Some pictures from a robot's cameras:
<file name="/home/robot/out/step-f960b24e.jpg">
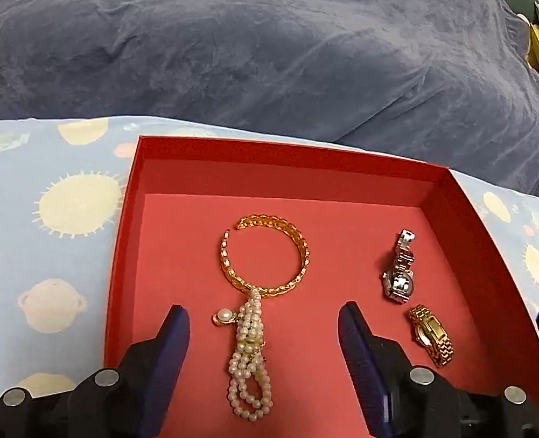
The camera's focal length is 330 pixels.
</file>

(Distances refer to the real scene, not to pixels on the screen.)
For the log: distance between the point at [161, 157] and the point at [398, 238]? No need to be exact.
18cm
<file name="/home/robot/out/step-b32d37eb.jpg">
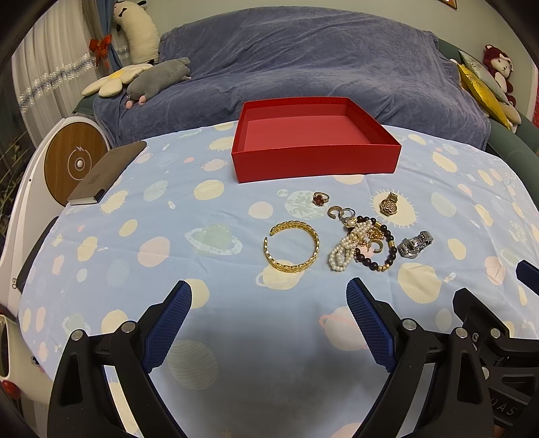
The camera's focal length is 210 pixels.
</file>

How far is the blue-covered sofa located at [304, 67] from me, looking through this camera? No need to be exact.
85cm
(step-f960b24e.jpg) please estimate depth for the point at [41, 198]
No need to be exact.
20cm
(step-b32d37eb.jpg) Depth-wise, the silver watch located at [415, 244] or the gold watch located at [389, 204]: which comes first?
the silver watch
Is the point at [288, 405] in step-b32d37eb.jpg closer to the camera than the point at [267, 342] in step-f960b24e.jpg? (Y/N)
Y
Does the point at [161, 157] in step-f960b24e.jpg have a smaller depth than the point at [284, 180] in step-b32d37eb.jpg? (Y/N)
Y
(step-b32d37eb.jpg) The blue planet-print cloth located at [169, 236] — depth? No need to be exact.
24cm
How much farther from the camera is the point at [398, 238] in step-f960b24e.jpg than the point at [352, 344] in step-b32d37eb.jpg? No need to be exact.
10cm
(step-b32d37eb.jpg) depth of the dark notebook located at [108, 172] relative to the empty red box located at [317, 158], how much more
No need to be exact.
9cm
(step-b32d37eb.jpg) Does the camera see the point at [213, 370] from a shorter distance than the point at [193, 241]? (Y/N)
Y
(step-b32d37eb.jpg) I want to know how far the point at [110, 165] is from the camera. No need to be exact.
37cm
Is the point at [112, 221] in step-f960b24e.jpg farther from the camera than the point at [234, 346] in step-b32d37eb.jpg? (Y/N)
Y
